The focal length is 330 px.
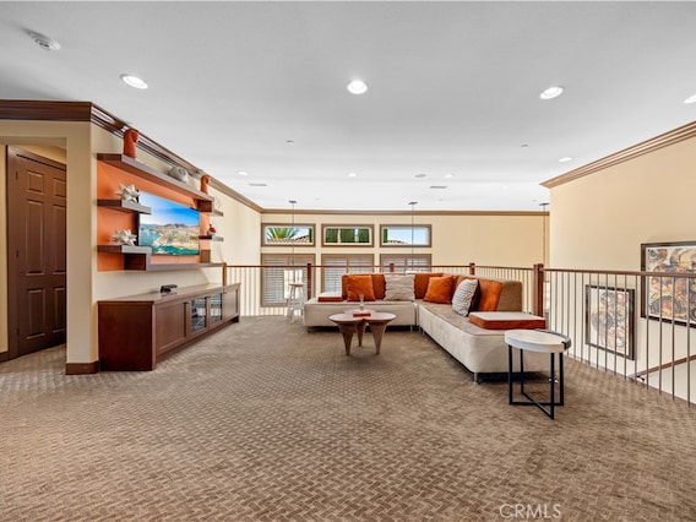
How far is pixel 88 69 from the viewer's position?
271 cm

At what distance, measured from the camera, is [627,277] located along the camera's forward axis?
4.49m

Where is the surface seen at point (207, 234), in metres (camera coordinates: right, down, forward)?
(-2.34, -0.44, 5.58)

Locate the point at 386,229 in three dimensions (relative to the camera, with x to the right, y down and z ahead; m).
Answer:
(1.20, -0.95, 9.80)

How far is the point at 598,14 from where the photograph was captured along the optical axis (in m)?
1.90

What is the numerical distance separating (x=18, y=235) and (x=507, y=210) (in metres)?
10.3

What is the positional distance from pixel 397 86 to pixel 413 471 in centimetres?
286

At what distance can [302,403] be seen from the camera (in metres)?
2.63

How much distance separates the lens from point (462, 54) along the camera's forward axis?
234 centimetres

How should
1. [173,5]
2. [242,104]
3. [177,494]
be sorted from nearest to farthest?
1. [177,494]
2. [173,5]
3. [242,104]

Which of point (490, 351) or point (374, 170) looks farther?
point (374, 170)

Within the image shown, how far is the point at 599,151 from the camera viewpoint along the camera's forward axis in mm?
4347

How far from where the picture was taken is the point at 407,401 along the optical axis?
2.63m

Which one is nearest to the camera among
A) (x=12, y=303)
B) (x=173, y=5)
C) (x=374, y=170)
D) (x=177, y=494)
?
(x=177, y=494)

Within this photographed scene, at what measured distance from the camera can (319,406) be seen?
258 centimetres

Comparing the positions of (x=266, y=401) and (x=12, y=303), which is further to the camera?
(x=12, y=303)

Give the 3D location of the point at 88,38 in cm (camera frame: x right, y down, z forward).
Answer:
(-177, -153, 232)

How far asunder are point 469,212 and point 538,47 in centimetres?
785

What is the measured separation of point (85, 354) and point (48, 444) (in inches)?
59.9

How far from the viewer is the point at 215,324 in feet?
17.0

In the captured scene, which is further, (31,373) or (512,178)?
(512,178)

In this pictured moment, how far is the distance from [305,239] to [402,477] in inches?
331

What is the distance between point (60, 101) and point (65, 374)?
269 cm
